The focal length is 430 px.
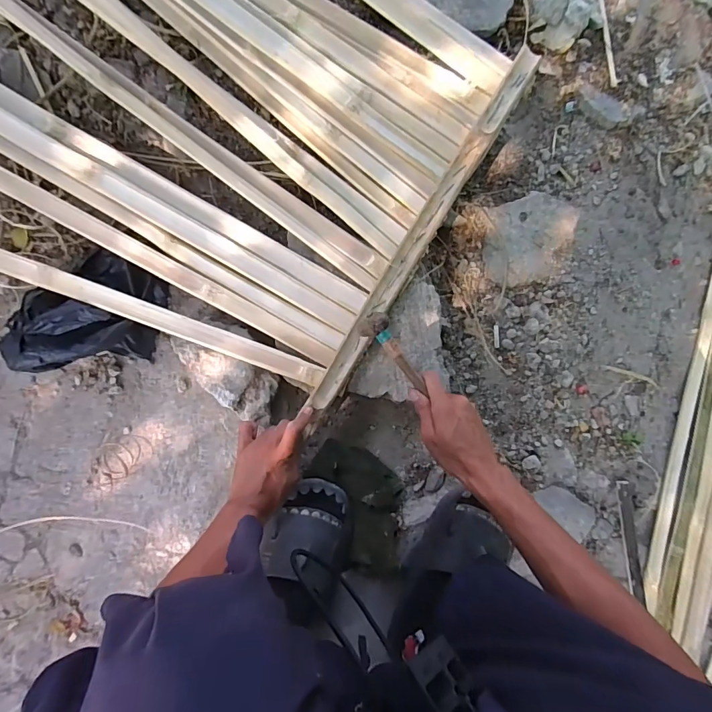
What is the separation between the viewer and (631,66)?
0.790 metres

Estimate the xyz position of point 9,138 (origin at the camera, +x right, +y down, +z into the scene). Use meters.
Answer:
(-0.468, -0.294, 0.574)

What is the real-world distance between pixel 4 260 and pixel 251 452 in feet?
1.383

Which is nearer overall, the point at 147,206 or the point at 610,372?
the point at 147,206

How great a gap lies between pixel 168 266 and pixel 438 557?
564 mm

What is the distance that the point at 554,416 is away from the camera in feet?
2.357

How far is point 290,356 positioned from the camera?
2.021 feet

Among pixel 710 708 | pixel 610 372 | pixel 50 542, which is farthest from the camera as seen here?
pixel 610 372

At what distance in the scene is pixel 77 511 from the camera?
64.1cm

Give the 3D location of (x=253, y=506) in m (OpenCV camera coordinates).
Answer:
(-0.138, 0.203, 0.575)

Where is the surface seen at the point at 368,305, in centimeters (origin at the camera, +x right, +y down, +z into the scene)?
(1.8, -7.3, 61.3)

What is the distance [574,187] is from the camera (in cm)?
75.1

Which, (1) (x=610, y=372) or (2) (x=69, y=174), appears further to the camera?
(1) (x=610, y=372)

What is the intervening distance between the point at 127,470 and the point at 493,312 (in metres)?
0.628

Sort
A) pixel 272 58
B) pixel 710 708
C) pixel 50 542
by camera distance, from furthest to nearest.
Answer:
pixel 50 542 → pixel 272 58 → pixel 710 708

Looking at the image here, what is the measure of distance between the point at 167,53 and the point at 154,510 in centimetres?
66.3

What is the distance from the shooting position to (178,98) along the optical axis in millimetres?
661

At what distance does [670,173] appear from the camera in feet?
2.533

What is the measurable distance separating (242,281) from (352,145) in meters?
0.248

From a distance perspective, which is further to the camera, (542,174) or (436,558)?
(542,174)

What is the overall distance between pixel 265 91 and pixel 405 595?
0.749m

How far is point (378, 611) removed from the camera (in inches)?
25.62

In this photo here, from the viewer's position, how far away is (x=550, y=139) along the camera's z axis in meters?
0.758
